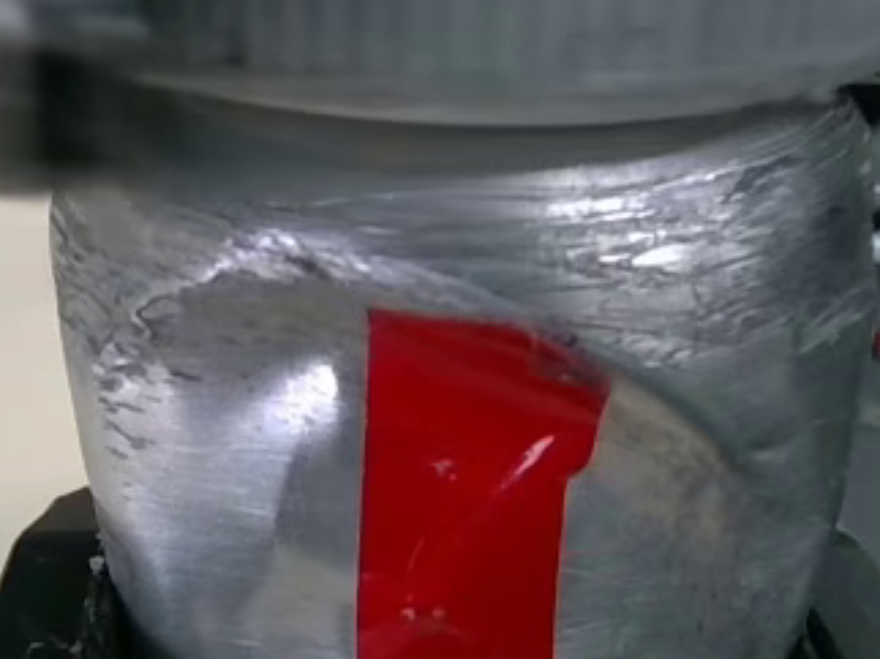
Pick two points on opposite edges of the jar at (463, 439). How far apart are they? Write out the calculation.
Real span ≈ 4.6 cm
Endpoints: (77, 414), (844, 464)
Apparent span = √((844 - 77)² + (464 - 414)²) = 769 px
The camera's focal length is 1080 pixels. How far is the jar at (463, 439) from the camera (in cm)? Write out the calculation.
Depth = focal length · real span / apparent span = 1080 · 4.6 / 769 = 6.5 cm
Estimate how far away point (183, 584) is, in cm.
6.5
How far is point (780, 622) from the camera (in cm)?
6.5
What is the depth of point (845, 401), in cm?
6.2
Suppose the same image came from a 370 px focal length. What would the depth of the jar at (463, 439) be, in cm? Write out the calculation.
Depth = focal length · real span / apparent span = 370 · 4.6 / 769 = 2.2 cm
